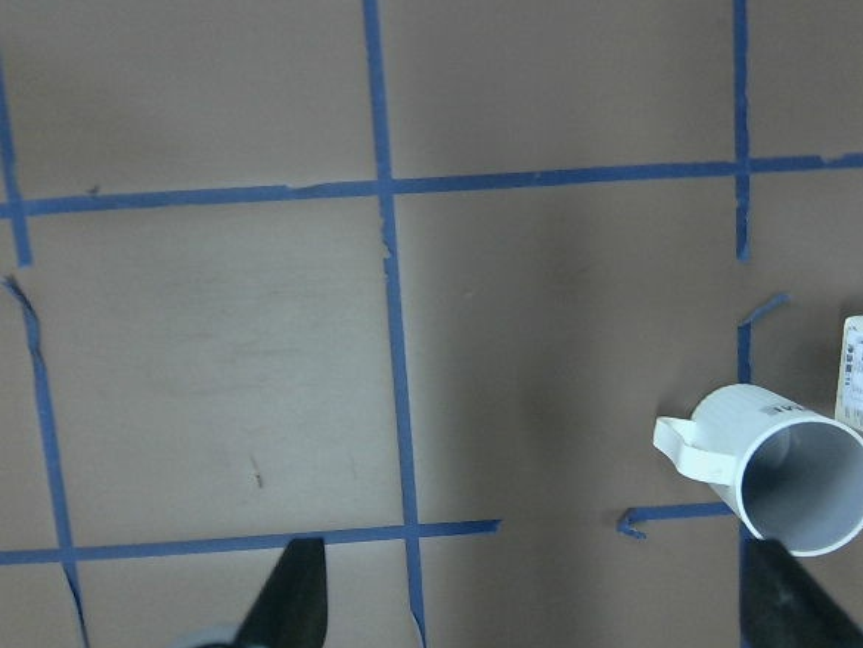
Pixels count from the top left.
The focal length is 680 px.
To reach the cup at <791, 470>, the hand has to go right.
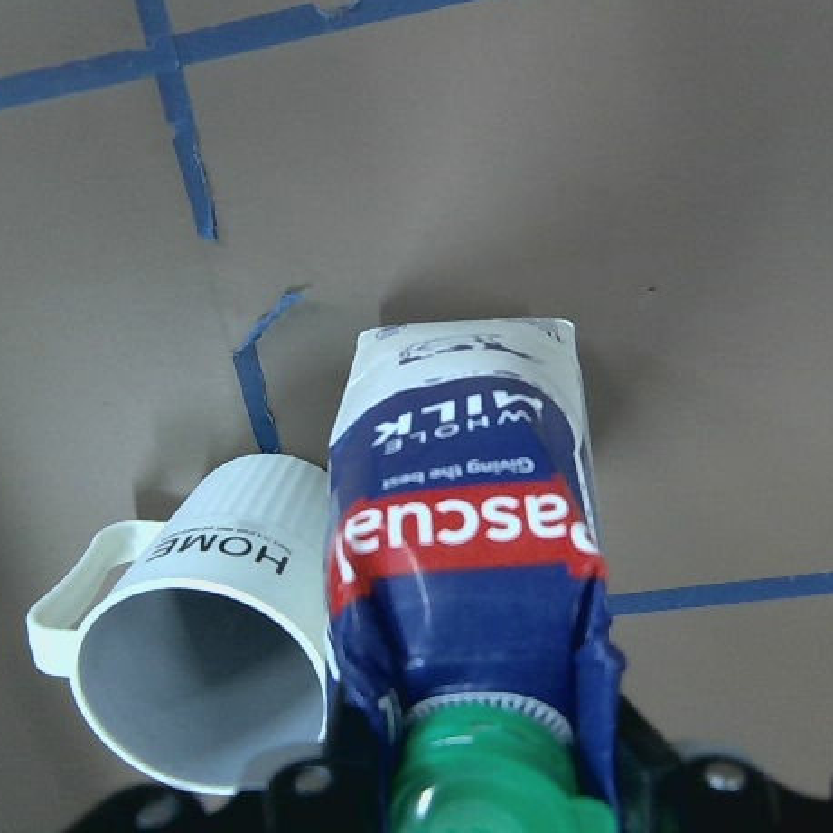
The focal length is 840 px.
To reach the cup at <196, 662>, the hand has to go left.
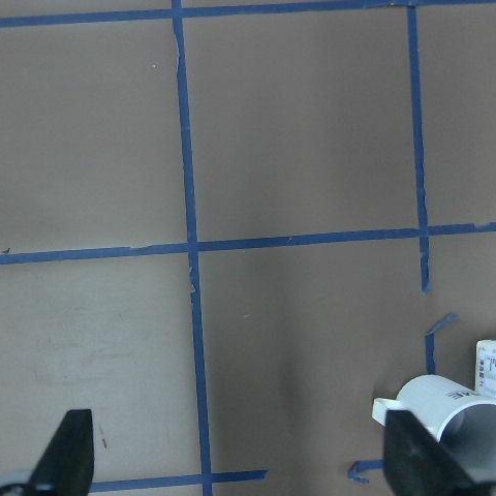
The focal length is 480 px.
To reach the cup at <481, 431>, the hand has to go right.
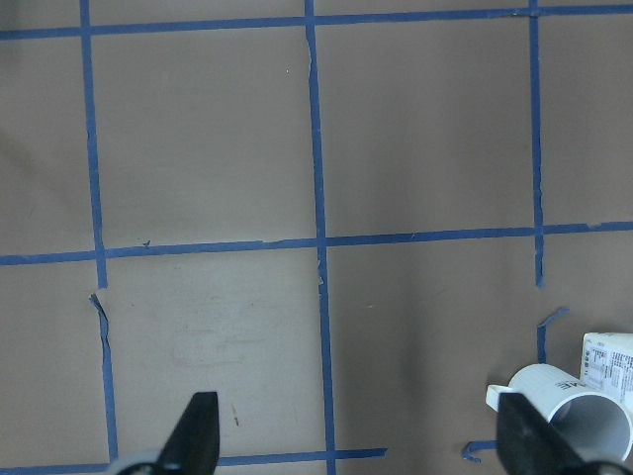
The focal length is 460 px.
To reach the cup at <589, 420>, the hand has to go right.
